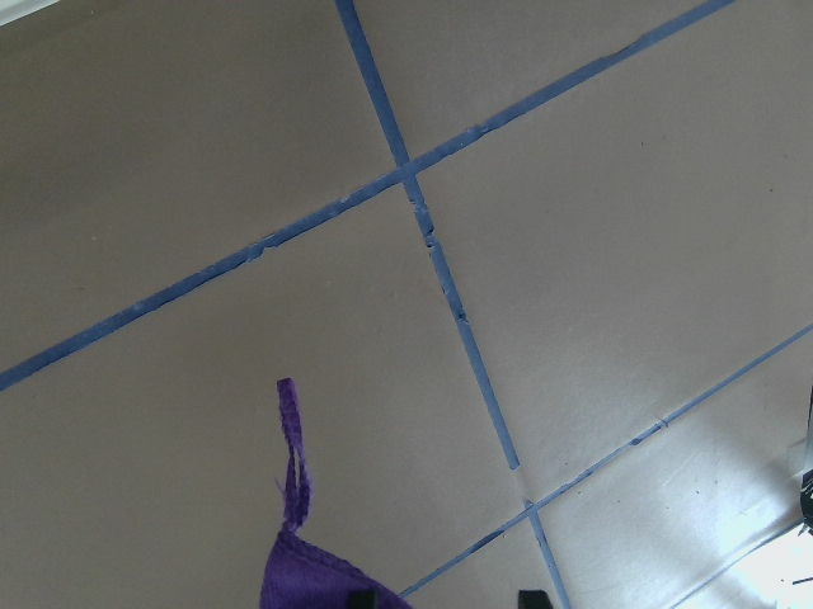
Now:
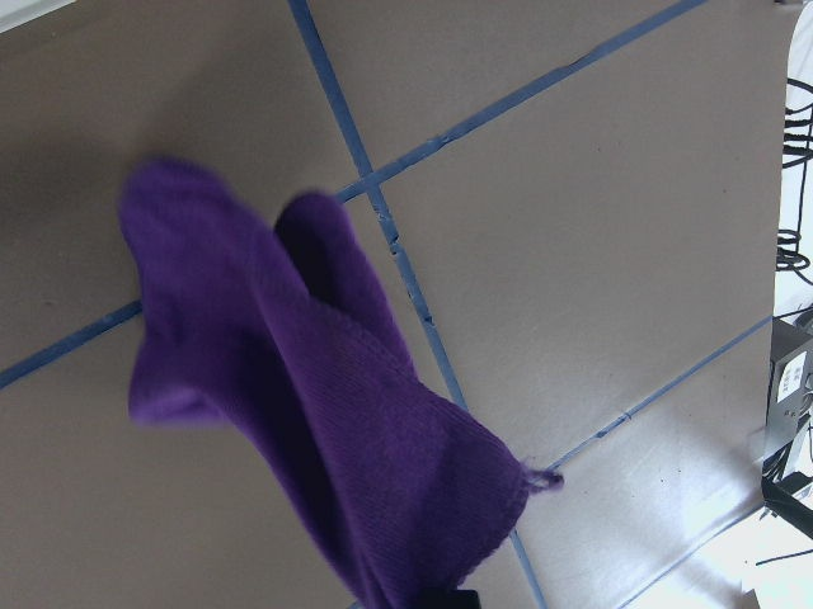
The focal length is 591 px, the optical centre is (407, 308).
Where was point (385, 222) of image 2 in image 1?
[421, 214]
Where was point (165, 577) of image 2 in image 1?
[189, 574]
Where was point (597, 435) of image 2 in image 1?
[632, 443]
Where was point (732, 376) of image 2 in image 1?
[773, 385]
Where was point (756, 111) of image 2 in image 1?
[806, 106]
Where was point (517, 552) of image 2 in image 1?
[547, 561]
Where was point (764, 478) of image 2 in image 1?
[802, 494]
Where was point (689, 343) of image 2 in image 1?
[729, 349]
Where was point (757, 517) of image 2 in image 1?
[795, 533]
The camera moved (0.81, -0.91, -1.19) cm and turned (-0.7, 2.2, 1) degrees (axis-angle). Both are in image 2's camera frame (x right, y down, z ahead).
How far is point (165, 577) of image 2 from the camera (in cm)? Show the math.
In image 1: (189, 574)
Lens distortion: small
Corrected for the turn = (189, 574) rotated by (0.7, -2.2, -1) degrees = (169, 573)
Parallax in x = 169 − 165 = 4 px, too small to triangulate
Depth by eye ≈ 46.7 cm
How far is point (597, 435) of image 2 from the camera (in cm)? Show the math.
In image 1: (632, 443)
Lens distortion: small
Corrected for the turn = (632, 443) rotated by (0.7, -2.2, -1) degrees = (608, 430)
Parallax in x = 608 − 597 = 11 px
Pixels from centre = 608 − 407 = 201 px
Depth = (focal length × move right − pixels from centre × move ahead) ÷ parallax = (591 × 0.81 − 201 × (-1.19)) ÷ 11 = (478.71 − (-239.19)) ÷ 11 = 717.9 ÷ 11 = 65.3 cm
